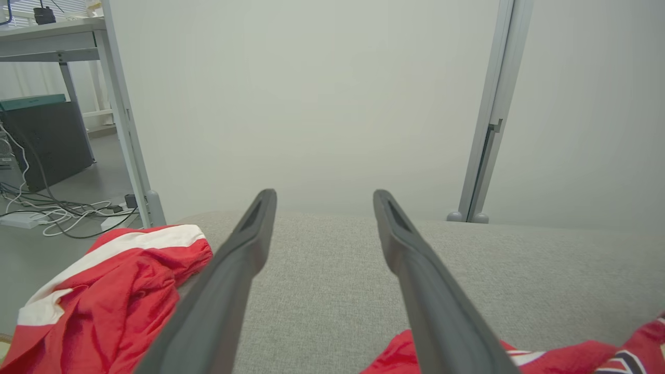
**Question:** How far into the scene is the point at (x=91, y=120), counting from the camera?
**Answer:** Roughly 2.597 m

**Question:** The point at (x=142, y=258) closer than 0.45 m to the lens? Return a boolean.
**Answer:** True

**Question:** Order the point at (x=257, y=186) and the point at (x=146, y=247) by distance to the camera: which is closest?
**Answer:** The point at (x=146, y=247)

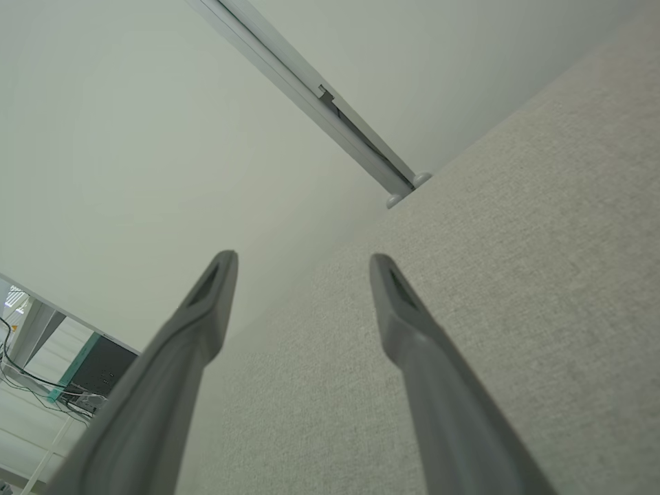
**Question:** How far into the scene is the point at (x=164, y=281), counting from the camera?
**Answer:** Roughly 0.894 m

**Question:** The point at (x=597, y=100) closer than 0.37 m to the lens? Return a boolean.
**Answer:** True

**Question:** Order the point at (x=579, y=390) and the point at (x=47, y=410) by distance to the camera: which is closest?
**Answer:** The point at (x=579, y=390)

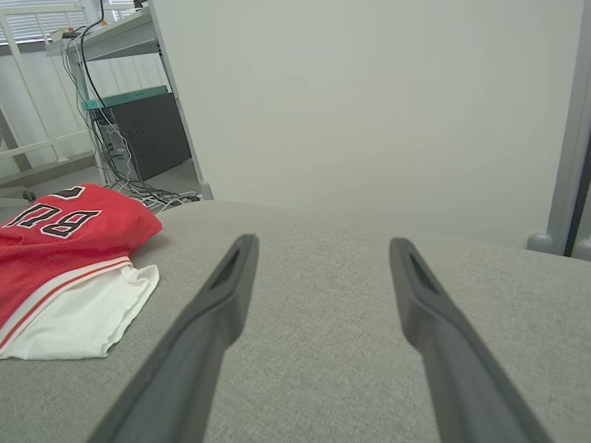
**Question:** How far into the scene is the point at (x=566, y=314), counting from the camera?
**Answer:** Roughly 0.232 m

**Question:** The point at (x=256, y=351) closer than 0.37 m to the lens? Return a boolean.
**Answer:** True

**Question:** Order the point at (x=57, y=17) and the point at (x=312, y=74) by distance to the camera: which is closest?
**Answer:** The point at (x=312, y=74)

